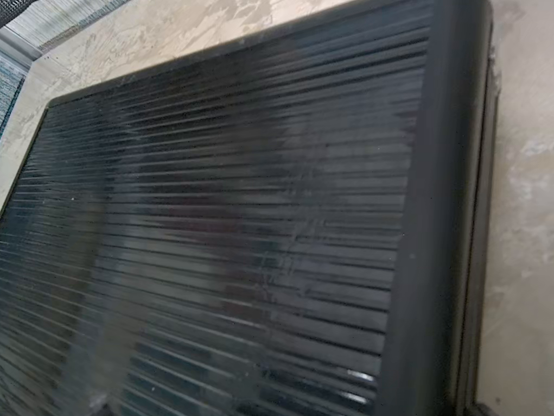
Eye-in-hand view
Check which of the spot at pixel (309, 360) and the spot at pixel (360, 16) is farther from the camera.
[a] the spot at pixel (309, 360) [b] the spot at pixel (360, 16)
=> [b]
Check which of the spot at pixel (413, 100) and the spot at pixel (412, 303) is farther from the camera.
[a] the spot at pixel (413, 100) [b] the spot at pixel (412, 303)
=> [a]
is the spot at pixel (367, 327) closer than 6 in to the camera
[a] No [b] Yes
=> [b]
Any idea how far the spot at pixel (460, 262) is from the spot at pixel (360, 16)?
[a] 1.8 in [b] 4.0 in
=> [b]
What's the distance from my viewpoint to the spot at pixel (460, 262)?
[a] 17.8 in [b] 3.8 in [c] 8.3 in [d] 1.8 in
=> [b]
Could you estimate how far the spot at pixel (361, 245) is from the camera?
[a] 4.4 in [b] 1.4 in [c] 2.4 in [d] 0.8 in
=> [a]
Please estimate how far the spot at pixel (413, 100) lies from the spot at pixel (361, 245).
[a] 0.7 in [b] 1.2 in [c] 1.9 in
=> [c]
